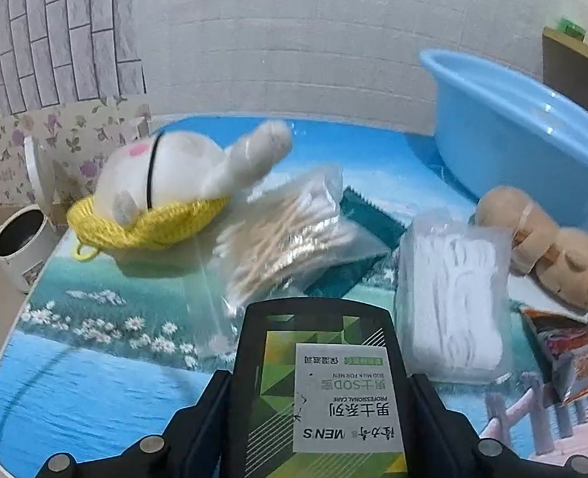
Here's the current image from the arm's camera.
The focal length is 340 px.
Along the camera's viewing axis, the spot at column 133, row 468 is 5.8 centimeters out.
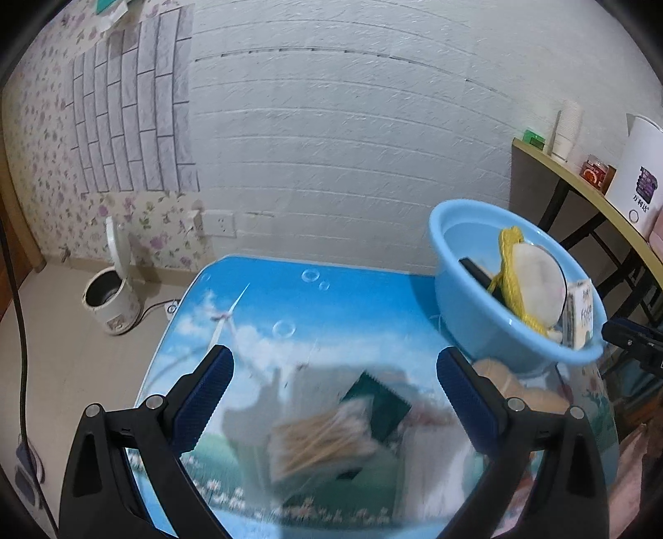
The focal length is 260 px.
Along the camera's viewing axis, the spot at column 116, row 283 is 75.1 centimeters out.
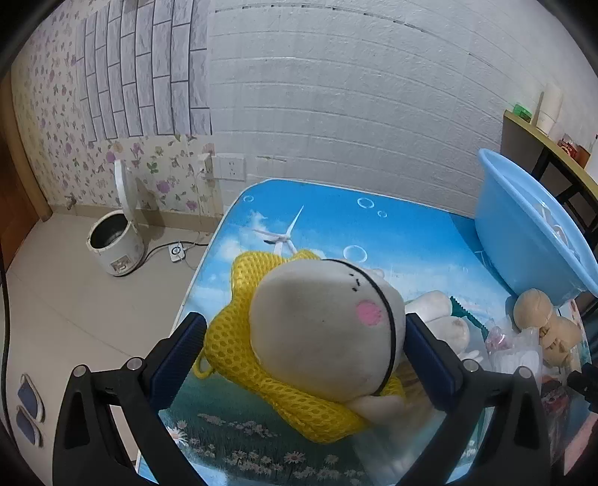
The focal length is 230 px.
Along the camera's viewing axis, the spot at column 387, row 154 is 61.0 centimeters out.
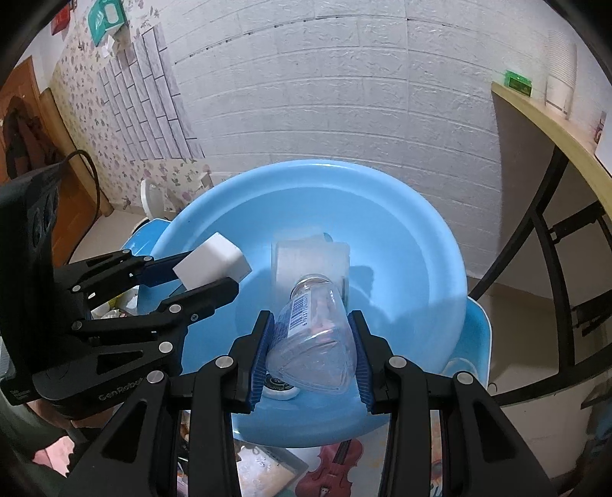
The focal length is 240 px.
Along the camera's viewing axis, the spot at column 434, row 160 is 48.9 centimeters out.
